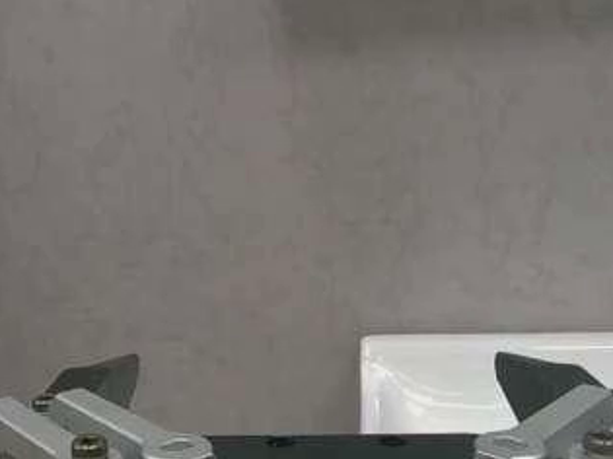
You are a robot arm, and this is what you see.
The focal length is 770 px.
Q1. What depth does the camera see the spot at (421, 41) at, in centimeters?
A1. about 59.7 cm

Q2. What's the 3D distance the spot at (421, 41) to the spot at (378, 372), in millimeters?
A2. about 266 mm

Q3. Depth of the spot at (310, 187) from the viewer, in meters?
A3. about 0.635 m

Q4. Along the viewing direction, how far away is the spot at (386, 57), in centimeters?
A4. about 60.3 cm

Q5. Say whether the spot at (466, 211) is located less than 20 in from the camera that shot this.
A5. no

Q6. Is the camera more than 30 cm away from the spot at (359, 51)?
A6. yes

